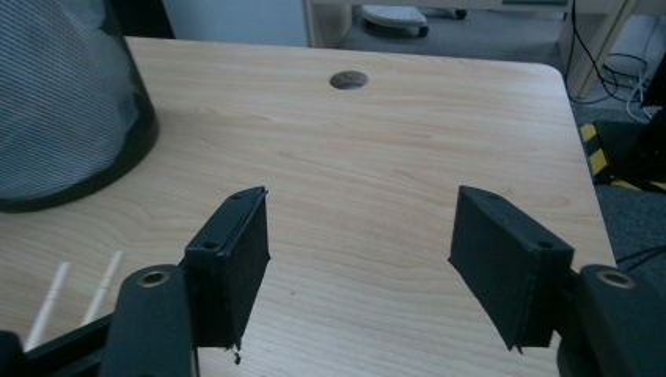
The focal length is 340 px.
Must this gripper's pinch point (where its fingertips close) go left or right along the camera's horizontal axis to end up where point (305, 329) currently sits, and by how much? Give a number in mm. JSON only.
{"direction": "left", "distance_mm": 26}

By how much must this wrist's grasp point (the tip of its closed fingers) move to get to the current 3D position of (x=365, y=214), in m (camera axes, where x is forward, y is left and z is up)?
(0.172, -0.019, -0.015)

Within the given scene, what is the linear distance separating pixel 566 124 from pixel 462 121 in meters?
0.10

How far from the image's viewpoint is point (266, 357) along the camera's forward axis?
0.691ft

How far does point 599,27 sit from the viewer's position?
1.35m

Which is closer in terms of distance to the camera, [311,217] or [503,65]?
[311,217]

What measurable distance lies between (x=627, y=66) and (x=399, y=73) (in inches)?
71.91

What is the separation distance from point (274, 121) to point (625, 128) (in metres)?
1.38

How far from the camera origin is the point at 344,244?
26.5cm

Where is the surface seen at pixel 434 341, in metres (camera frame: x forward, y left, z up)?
(0.210, -0.063, -0.095)

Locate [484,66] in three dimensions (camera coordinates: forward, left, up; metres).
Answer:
(0.441, -0.198, 0.158)

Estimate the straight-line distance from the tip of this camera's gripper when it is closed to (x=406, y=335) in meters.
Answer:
0.14

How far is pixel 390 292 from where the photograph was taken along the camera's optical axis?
0.769ft

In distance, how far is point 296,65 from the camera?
486 mm

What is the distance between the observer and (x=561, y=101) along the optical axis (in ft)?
1.23

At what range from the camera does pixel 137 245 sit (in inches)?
11.02

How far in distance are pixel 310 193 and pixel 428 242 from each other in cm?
10.9

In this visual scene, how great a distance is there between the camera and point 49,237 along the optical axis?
0.29m

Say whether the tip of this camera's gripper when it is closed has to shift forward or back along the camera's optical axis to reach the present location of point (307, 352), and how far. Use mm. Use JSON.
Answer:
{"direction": "forward", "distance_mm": 98}

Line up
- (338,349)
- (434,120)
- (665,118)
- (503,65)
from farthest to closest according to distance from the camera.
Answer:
(665,118), (503,65), (434,120), (338,349)

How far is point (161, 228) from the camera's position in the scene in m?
0.29

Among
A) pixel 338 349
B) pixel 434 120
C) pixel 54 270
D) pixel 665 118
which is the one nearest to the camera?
pixel 338 349

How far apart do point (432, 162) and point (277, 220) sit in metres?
0.15

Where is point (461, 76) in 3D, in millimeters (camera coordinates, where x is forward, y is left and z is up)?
(429, -162, 141)

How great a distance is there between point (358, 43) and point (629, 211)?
1.47 meters

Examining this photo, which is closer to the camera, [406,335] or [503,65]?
[406,335]
